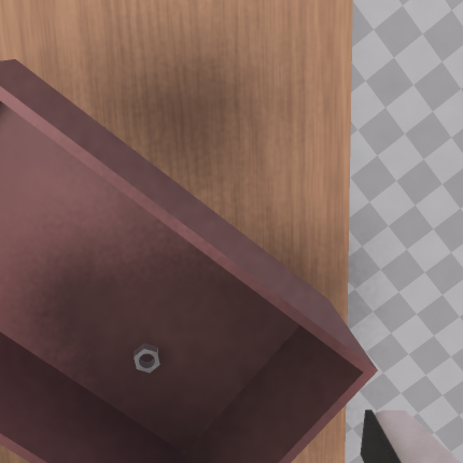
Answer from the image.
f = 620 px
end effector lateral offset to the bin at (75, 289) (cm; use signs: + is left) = +3.2
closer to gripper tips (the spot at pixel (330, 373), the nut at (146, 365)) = spot at pixel (330, 373)
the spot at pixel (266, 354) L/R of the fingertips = right
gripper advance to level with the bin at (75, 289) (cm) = 13.0
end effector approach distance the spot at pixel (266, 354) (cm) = 13.1
